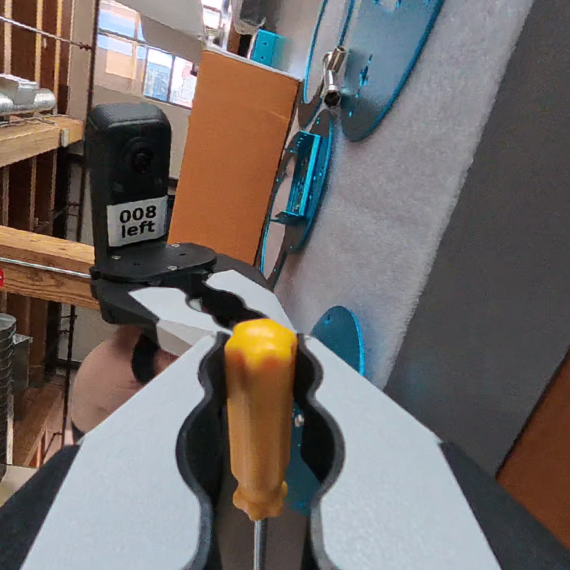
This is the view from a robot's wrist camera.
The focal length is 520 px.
Given 20 cm, is the surface at <165, 509> nearer the camera than that? True or false?
True.
Distance of the surface at <530, 100> from the lens (cm)?
12.8 cm.
Where along the depth axis is the surface at <386, 305>, counting from the camera (cm)?
17.0 cm.
Is distance camera to the surface at <124, 409> smaller than 20 cm? True or false?
True.
What's the range from the camera to the surface at <567, 218> (cm)?
10.4 cm.
Estimate the distance that separates the surface at <124, 409> and the surface at <386, 305>. Measure in cm.
9.7 cm.
